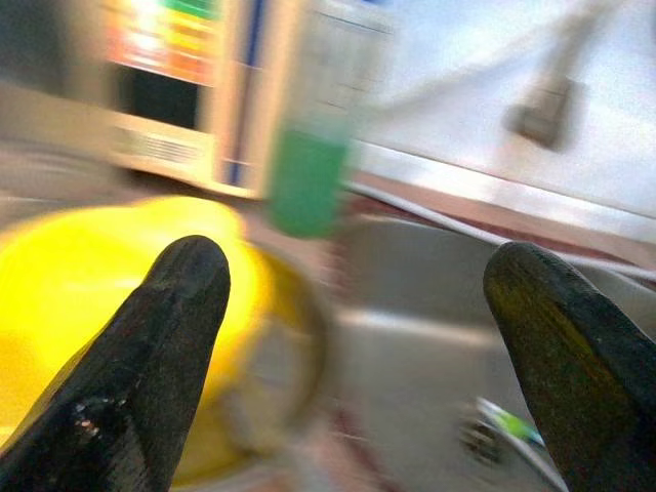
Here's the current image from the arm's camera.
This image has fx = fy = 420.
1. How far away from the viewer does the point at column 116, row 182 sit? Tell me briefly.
The depth is 12 inches.
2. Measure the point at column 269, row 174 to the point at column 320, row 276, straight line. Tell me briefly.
My estimate is 3 inches.
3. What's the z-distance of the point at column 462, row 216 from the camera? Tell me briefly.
Estimated at 19 inches.
